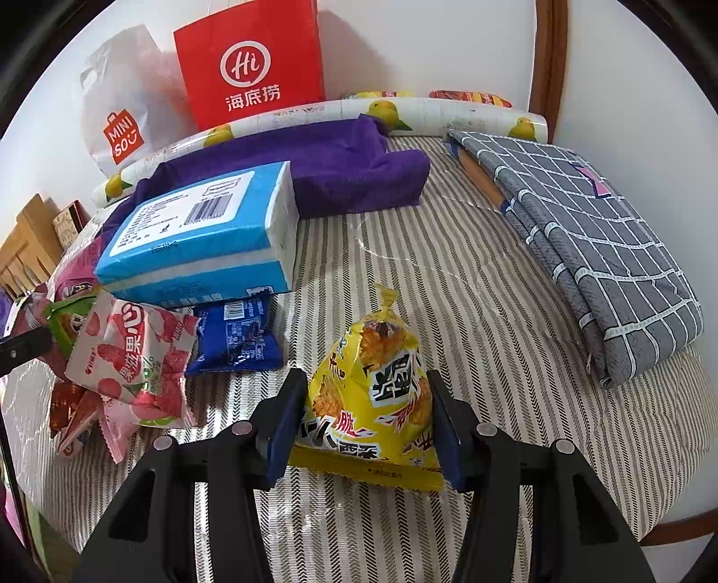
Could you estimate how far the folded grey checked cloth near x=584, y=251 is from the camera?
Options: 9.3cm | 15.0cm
15.0cm

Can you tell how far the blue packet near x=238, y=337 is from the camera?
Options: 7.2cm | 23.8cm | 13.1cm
13.1cm

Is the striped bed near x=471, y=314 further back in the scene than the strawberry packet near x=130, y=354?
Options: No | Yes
Yes

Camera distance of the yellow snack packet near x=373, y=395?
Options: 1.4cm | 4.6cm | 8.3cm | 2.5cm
8.3cm

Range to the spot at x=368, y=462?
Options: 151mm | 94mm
94mm

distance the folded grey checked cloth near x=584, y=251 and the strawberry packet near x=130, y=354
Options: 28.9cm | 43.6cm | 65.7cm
28.9cm

